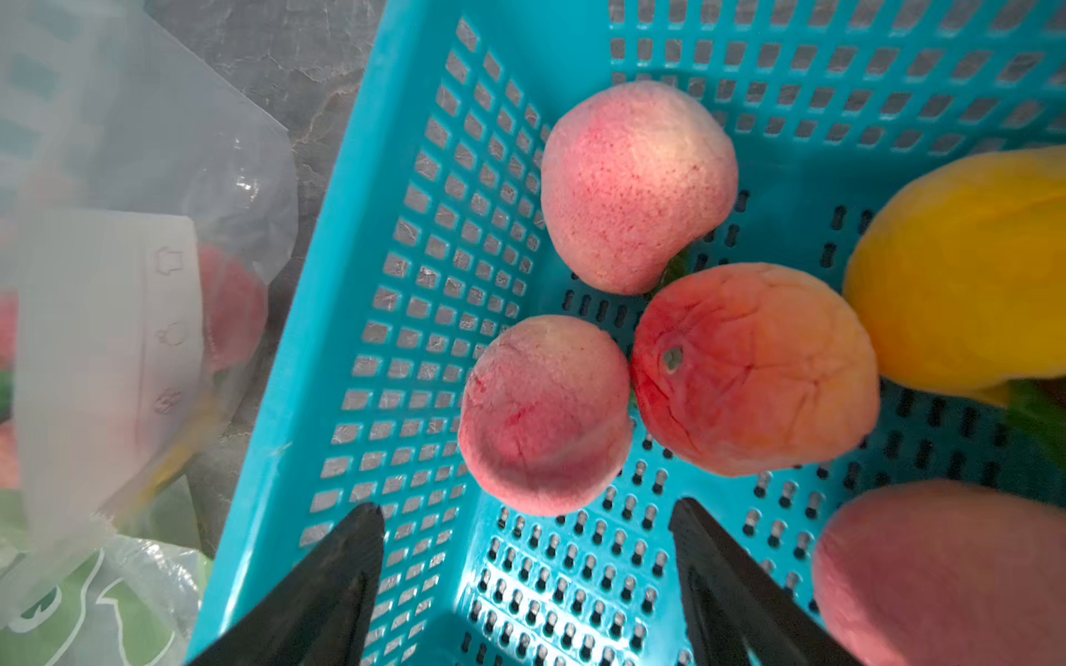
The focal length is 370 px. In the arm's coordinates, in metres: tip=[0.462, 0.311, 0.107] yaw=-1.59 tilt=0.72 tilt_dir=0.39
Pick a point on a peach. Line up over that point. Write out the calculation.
Peach: pixel (546, 415)
Spot straight below the gripper: (554, 506)
Error right in the picture: about 0.000 m
Error up in the picture: about 0.027 m
Picture right, in the arm's axes = (cos(yaw), sin(yaw)) = (cos(-1.59), sin(-1.59)) = (-0.019, -1.000)
Picture up, in the arm's axes = (-sin(yaw), cos(yaw)) = (1.000, -0.019)
Move = error right * picture right + error up * picture up = 0.000 * (-0.019, -1.000) + 0.027 * (1.000, -0.019) = (0.027, -0.001) m
Goal = tip + move = (0.462, 0.311) + (0.027, -0.001) = (0.489, 0.310) m
Distance to move = sqrt(0.027^2 + (-0.001)^2) = 0.027 m
Lined up before moving (within 0.02 m)? 0.027 >= 0.02, so no
